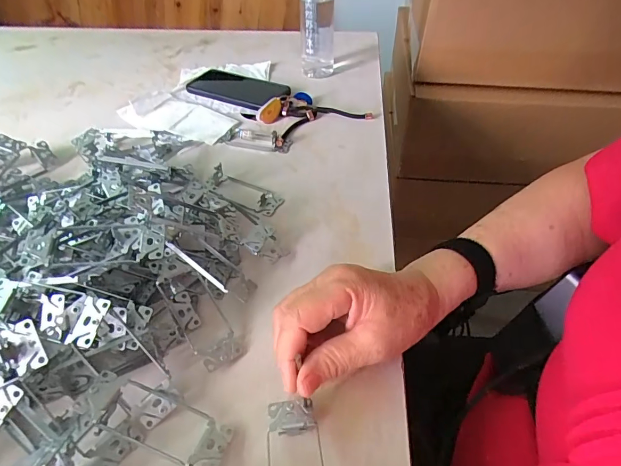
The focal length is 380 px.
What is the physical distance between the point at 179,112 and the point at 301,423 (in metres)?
0.483

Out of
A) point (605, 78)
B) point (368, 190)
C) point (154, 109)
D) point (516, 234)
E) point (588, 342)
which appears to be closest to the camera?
point (588, 342)

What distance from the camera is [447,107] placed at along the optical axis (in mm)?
784

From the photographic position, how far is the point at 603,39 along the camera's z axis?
718 millimetres

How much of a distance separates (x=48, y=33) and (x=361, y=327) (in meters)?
0.906

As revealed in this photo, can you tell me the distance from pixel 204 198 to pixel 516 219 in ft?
0.977

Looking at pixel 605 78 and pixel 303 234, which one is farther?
pixel 605 78

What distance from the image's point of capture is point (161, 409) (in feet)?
0.927

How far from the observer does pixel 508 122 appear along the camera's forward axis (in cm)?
80.4

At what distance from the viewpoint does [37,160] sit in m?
0.492

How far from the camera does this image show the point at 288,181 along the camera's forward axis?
1.562 feet

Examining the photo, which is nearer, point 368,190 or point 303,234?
point 303,234

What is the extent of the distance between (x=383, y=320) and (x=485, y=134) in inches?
27.74

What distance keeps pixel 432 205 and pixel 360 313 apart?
2.421 ft

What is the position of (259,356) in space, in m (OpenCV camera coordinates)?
(-0.043, 0.103, 0.320)

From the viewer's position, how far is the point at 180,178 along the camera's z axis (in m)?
0.417

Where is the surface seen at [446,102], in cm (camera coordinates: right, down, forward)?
(27.4, -26.4, 77.4)

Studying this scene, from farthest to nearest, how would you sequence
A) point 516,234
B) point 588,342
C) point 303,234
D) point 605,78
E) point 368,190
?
point 605,78 > point 368,190 > point 303,234 > point 516,234 > point 588,342

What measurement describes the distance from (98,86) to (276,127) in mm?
333

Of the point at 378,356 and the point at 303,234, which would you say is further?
the point at 303,234

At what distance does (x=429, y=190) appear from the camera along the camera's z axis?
0.939 m

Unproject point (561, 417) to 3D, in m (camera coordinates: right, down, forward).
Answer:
(0.152, 0.111, 0.232)

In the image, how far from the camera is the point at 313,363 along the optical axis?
261 millimetres
